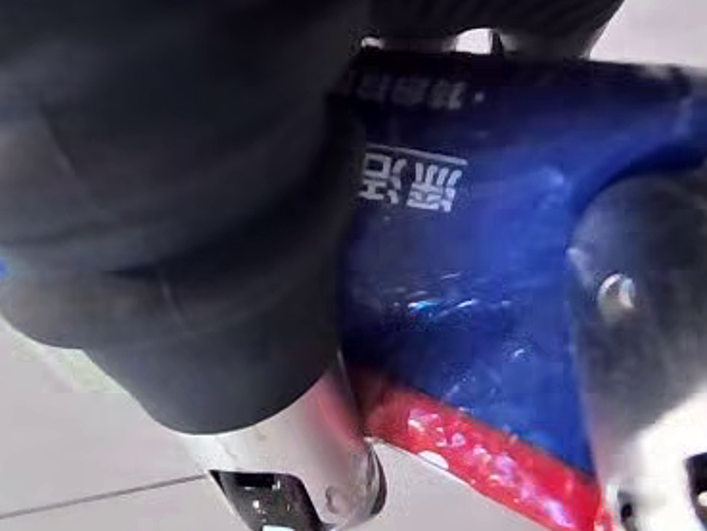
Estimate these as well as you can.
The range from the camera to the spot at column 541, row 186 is 8.3 cm.
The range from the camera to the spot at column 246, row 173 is 6.5 cm.
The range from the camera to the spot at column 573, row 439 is 8.6 cm.
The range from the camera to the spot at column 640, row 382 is 6.6 cm.
